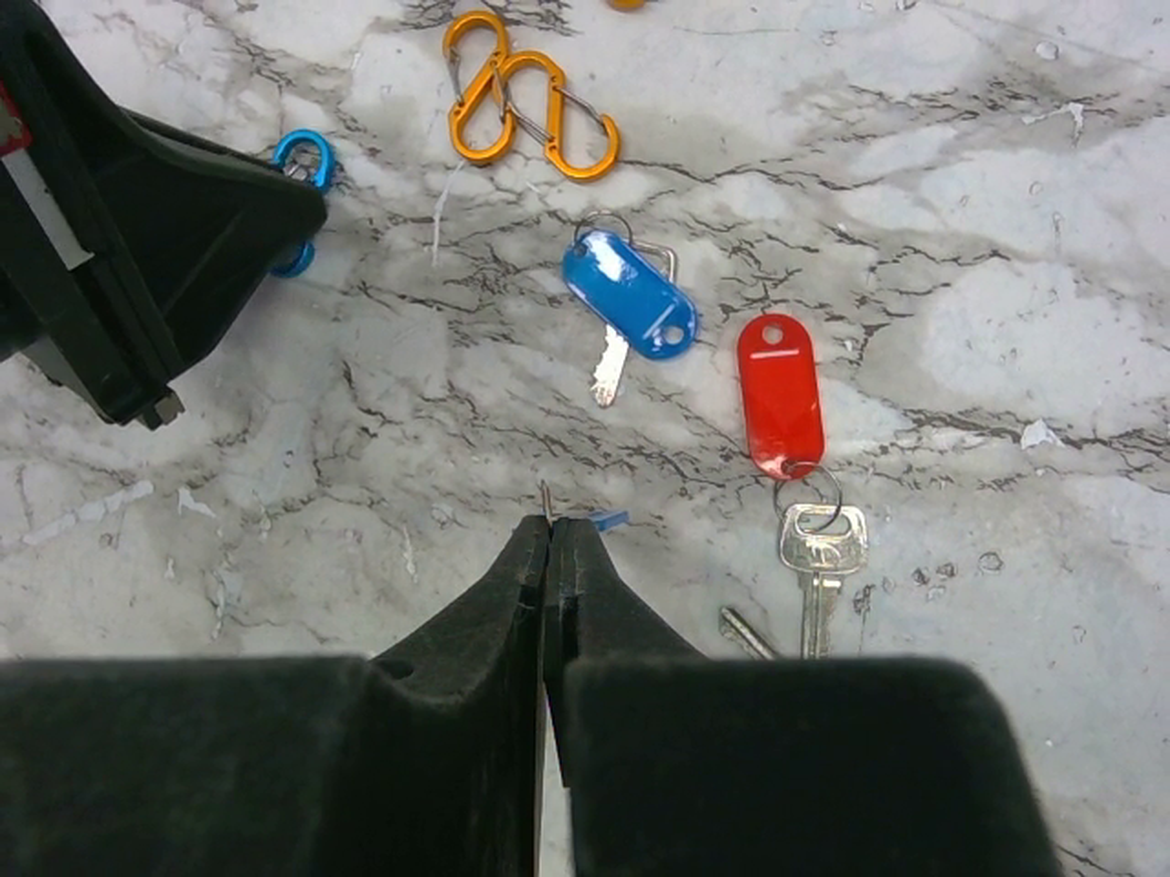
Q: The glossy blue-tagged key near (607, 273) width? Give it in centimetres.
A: 2.1 cm.
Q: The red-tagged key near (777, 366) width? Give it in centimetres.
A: 2.1 cm.
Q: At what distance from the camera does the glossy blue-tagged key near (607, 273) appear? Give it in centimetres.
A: 22.0 cm.
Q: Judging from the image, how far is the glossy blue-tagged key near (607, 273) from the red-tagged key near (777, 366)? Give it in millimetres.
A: 58 mm.
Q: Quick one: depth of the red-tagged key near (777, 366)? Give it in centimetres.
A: 20.9 cm.
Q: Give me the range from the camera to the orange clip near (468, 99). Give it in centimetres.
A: 23.4 cm.
